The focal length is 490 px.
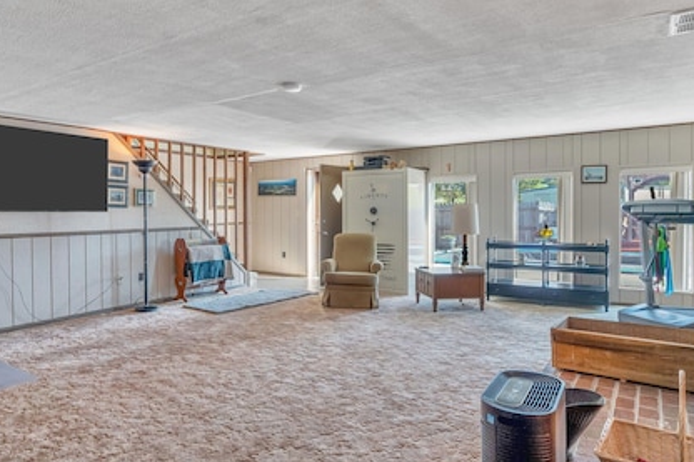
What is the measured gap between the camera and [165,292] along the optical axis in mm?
6792

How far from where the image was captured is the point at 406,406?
319 centimetres

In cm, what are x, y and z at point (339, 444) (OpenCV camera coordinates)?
(-5, 114, 264)

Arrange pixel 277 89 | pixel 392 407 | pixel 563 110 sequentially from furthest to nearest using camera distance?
pixel 563 110 → pixel 277 89 → pixel 392 407

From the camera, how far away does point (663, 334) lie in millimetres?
3716

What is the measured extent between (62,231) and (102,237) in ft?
1.83

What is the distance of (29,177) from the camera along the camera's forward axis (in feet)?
16.4

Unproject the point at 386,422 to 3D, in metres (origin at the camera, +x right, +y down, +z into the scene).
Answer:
(0.21, 1.13, 2.93)

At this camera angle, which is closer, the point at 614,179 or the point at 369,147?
the point at 614,179

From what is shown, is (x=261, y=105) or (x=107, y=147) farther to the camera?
(x=107, y=147)

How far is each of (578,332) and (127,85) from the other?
380 centimetres

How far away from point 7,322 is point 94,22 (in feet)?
12.9

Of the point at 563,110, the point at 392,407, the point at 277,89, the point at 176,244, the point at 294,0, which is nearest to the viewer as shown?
the point at 294,0

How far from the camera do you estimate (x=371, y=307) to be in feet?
20.8

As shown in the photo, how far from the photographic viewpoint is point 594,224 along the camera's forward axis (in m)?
7.03

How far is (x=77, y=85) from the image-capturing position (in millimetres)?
3743

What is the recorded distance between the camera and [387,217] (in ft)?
25.0

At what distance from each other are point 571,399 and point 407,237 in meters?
5.34

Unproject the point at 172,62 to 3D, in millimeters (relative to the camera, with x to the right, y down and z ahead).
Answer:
(-1219, -1174, 3231)

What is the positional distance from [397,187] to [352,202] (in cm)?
81

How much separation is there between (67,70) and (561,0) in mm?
3195

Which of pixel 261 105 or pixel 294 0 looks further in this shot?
pixel 261 105

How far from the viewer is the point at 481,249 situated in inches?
307
